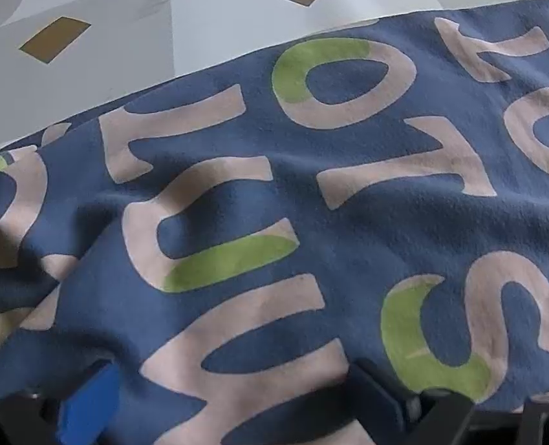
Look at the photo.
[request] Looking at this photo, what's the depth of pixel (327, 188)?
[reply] Its depth is about 7.8 inches.
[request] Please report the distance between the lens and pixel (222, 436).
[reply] It's roughly 5.8 inches from the lens.
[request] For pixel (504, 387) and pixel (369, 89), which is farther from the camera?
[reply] Looks like pixel (369, 89).
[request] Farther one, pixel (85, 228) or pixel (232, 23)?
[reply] Pixel (232, 23) is more distant.
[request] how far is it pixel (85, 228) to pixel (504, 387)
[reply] 7.2 inches
